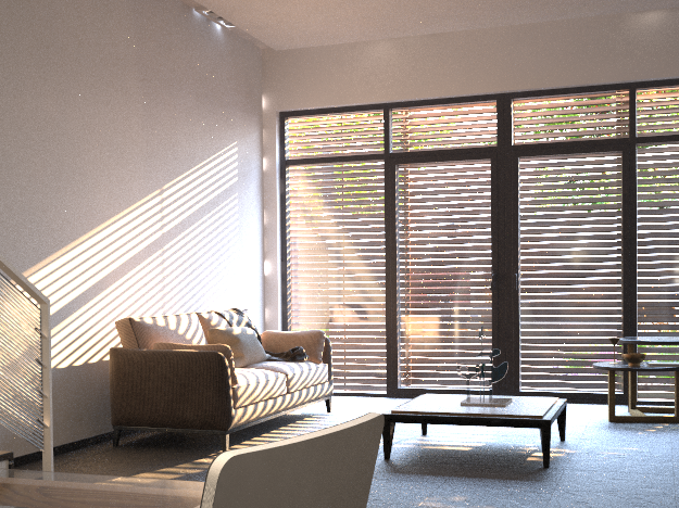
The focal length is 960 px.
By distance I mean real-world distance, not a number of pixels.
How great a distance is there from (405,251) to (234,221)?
173 cm

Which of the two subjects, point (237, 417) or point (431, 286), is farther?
point (431, 286)

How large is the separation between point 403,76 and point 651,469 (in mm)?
4943

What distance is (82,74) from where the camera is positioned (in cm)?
675

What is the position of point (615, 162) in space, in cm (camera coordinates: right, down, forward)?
(251, -83, 901)

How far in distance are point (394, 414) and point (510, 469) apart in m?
0.80

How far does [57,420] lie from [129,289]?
4.32 feet

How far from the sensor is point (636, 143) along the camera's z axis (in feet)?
29.2

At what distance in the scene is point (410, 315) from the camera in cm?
956

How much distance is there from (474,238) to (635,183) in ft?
5.01

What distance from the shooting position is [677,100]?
29.1ft

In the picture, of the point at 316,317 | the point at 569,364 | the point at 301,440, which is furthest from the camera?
the point at 316,317

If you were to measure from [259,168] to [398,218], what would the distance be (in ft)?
4.91

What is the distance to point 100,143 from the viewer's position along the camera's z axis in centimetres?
695

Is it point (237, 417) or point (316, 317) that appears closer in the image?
point (237, 417)

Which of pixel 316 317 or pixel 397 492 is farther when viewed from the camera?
pixel 316 317

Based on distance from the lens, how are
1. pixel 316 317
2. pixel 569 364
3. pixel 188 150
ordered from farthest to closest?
pixel 316 317 → pixel 569 364 → pixel 188 150

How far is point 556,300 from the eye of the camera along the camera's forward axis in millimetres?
9126

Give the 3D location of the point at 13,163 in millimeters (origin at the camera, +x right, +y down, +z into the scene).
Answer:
(-2043, -569, 5975)

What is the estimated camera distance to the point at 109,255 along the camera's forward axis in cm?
701

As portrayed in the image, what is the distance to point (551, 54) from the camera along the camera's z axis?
356 inches

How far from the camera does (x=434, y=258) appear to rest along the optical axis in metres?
9.50

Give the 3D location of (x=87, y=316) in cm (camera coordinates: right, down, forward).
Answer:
(-178, 44, 671)
